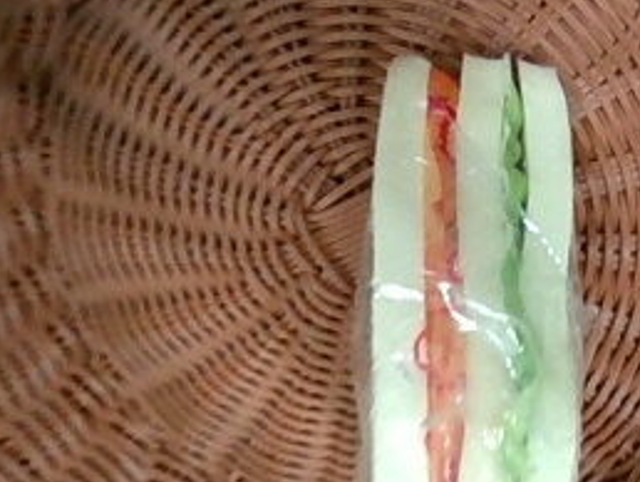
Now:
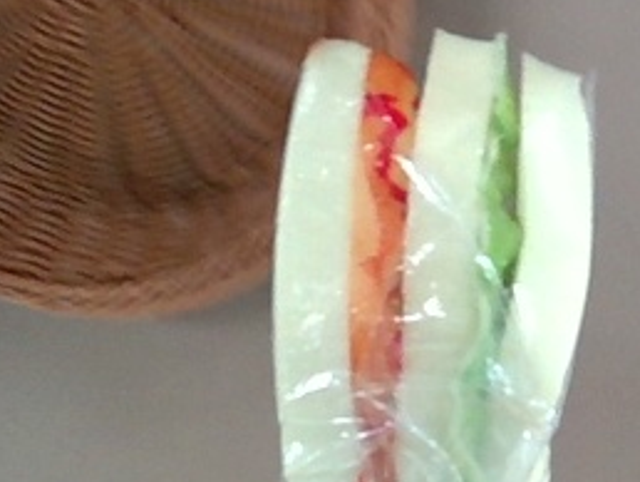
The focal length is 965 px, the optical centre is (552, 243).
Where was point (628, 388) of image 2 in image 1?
out of view
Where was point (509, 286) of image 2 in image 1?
moved
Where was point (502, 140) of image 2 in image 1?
moved
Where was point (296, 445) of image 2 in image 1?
moved
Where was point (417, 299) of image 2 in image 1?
moved
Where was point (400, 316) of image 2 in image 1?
moved
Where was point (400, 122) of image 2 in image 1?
moved
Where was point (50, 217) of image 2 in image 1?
out of view
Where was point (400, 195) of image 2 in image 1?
moved
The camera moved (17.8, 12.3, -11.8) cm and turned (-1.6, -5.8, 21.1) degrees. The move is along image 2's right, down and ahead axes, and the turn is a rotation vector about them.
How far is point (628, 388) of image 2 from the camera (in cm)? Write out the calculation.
Same point in image 1: out of view, so can't triangulate
Estimated depth ≈ 48.4 cm
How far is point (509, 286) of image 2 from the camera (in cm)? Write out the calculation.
Same point in image 1: it moved, so can't triangulate
Estimated depth ≈ 13.4 cm
